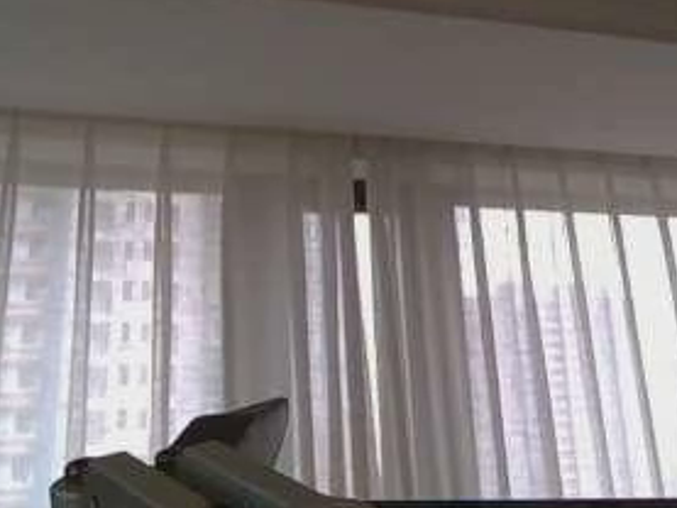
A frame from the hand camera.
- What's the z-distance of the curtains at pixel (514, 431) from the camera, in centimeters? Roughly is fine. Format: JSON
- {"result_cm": 275}
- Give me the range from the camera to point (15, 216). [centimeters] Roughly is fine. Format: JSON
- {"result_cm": 259}
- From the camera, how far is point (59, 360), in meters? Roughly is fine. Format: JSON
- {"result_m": 2.50}
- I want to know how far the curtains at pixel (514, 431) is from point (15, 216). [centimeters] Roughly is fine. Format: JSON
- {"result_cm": 146}
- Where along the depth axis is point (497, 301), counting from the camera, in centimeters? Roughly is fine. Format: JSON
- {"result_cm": 287}
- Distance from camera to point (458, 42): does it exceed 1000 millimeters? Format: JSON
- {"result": true}
